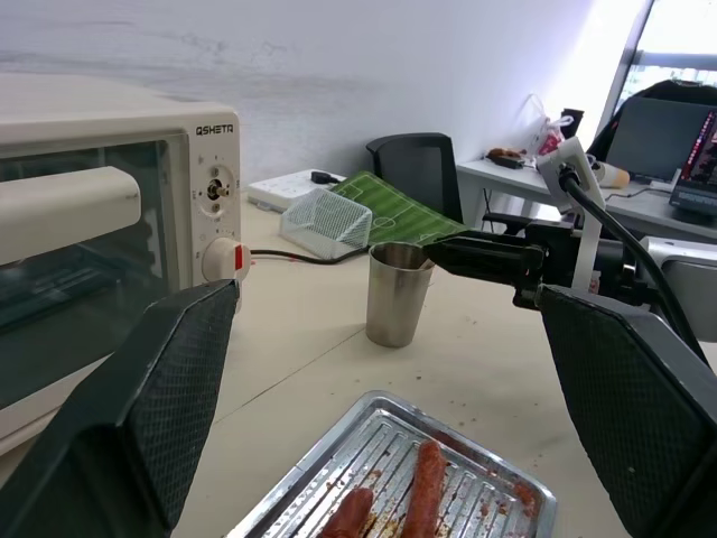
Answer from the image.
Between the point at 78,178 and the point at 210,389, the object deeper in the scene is the point at 78,178.
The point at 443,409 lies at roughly 34.4 cm from the camera.
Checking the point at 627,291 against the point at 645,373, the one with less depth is the point at 645,373.
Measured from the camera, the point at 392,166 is 101.3 cm away.
